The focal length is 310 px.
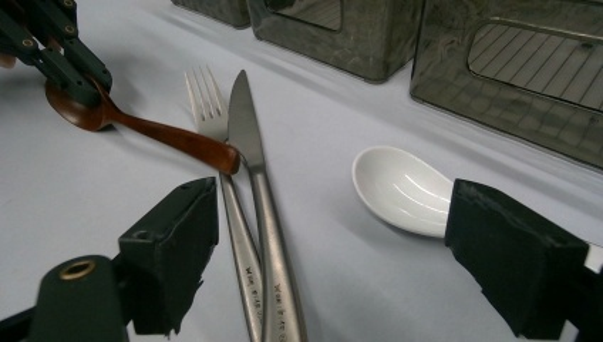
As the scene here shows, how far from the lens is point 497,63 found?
226mm

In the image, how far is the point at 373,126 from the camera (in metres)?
0.198

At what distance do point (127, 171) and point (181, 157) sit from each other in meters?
0.035

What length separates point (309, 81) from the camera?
0.240 metres

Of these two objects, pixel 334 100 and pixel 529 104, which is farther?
pixel 334 100

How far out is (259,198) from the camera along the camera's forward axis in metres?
0.165

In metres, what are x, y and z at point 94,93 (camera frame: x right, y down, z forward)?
(-0.147, -0.055, 0.218)

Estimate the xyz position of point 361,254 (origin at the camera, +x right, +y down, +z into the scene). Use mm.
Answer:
(28, 38, 141)

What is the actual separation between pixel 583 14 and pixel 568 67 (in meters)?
0.111

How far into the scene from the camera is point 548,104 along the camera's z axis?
15.4cm

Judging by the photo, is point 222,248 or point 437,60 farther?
point 437,60

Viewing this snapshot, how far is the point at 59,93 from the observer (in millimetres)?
225

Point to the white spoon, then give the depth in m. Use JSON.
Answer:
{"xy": [401, 187], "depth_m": 0.151}

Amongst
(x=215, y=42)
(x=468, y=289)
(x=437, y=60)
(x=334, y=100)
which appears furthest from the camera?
(x=215, y=42)

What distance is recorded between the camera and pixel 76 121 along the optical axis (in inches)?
9.08

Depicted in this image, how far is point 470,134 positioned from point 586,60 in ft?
0.391

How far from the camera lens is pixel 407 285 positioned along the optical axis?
0.424 feet

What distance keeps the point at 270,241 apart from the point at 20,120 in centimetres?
25.1
